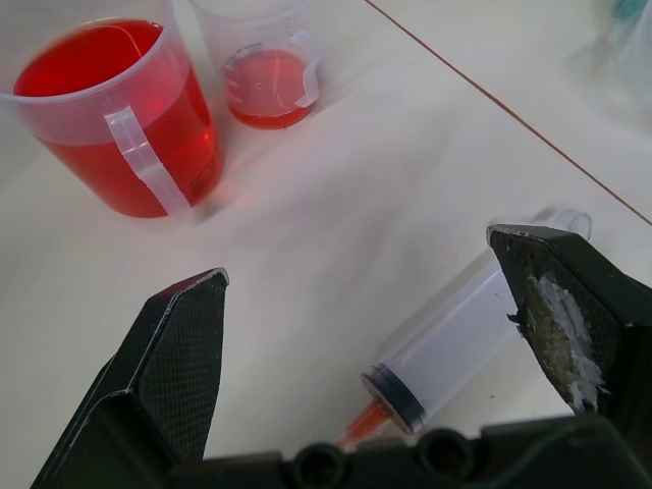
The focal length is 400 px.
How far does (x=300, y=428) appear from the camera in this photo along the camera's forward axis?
18.8 cm

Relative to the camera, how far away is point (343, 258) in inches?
8.93

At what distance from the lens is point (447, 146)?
26.3cm

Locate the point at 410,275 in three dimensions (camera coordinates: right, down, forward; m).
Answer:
(0.049, 0.017, 0.223)

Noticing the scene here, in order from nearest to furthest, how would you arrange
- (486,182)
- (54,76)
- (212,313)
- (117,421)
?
(117,421)
(212,313)
(54,76)
(486,182)

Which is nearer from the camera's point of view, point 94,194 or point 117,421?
point 117,421

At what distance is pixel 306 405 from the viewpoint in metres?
0.19

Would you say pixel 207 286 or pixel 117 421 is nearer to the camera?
pixel 117 421

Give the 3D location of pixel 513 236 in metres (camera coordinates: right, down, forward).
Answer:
(0.042, -0.002, 0.088)

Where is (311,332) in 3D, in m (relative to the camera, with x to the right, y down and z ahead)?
(-0.005, 0.046, 0.208)

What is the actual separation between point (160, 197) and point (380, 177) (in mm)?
129

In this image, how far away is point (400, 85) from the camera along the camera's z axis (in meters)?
0.28

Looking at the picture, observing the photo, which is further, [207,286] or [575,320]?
[207,286]

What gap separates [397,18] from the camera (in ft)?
1.03

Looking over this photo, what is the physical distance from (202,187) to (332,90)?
112 mm

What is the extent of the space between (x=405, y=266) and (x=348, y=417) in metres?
0.09

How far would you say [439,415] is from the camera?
0.19 metres

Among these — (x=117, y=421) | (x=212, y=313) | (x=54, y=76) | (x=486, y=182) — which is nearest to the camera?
(x=117, y=421)

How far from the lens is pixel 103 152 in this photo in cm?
18.2

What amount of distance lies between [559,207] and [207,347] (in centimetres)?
24.2

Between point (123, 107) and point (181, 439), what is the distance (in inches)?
5.63

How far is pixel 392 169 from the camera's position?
0.25 meters

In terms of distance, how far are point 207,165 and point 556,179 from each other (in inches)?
8.62
